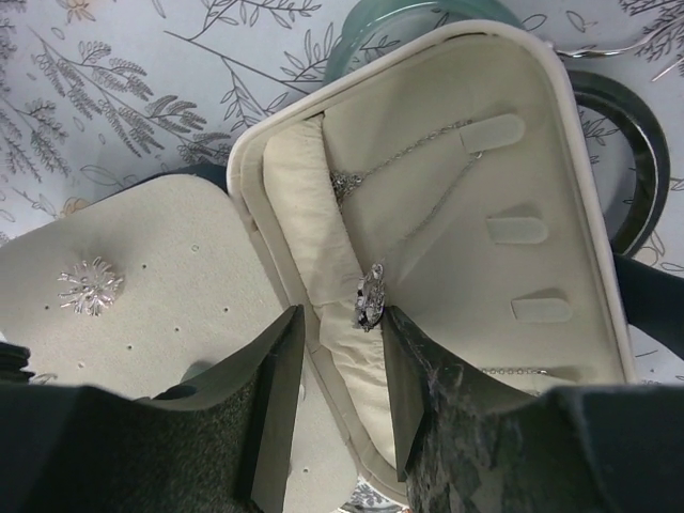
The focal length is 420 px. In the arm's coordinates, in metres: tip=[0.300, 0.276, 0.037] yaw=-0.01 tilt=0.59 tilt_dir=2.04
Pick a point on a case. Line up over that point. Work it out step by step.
Case: at (507, 278)
Spot straight below the gripper: (346, 309)
Gap right in the picture ≈ 0.052 m
Gap up in the picture ≈ 0.023 m
Picture right, in the arm's axes = (cos(yaw), sin(yaw)) = (cos(-0.01), sin(-0.01)) = (1.000, -0.010)
Picture up, in the arm's axes = (-sin(yaw), cos(yaw)) = (0.010, 1.000)
Move = gap right × picture right + gap up × picture up = 0.052 × (1.000, -0.010) + 0.023 × (0.010, 1.000) = (0.052, 0.022) m
Target = tip + move = (0.300, 0.276) + (0.052, 0.022) = (0.352, 0.298) m
Distance to move = √(0.052² + 0.022²) = 0.056 m
Lined up to begin with (within 0.02 m)? 0.056 ≥ 0.02, so no
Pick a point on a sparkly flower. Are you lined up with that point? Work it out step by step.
Sparkly flower: at (93, 294)
Spot straight below the gripper: (346, 309)
Gap right in the picture ≈ -0.090 m
Gap up in the picture ≈ 0.005 m
Picture right, in the arm's axes = (cos(yaw), sin(yaw)) = (cos(-0.01), sin(-0.01)) = (1.000, -0.010)
Picture up, in the arm's axes = (-sin(yaw), cos(yaw)) = (0.010, 1.000)
Move = gap right × picture right + gap up × picture up = -0.090 × (1.000, -0.010) + 0.005 × (0.010, 1.000) = (-0.090, 0.006) m
Target = tip + move = (0.300, 0.276) + (-0.090, 0.006) = (0.210, 0.282) m
Distance to move = √((-0.090)² + 0.006²) = 0.090 m
Lined up (within 0.02 m)? 0.090 ≥ 0.02, so no
